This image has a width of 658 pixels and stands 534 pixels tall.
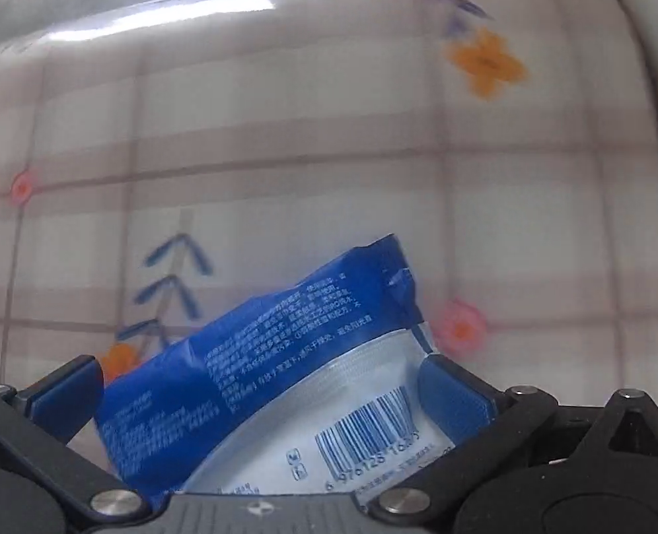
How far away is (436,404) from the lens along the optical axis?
0.389 feet

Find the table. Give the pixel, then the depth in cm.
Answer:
(265,135), 20.7 cm

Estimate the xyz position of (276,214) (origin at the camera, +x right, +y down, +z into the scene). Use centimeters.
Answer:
(-2.1, -2.1, 20.0)

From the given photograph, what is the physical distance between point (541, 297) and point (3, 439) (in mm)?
178

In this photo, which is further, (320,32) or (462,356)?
(320,32)

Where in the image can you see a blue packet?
(265,372)

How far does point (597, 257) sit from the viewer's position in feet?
0.589

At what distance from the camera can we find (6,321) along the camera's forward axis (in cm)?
21.0

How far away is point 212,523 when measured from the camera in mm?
61

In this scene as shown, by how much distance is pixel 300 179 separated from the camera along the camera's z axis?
20.2 cm

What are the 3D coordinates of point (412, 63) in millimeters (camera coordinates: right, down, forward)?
(39, -89, 204)

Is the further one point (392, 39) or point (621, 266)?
point (392, 39)

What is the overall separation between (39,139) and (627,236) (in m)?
0.289

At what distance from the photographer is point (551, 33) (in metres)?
0.197

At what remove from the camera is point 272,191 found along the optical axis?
0.202 m

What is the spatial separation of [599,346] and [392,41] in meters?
0.158

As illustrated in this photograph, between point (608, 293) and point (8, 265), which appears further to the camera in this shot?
point (8, 265)

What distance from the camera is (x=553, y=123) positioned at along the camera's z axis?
191mm
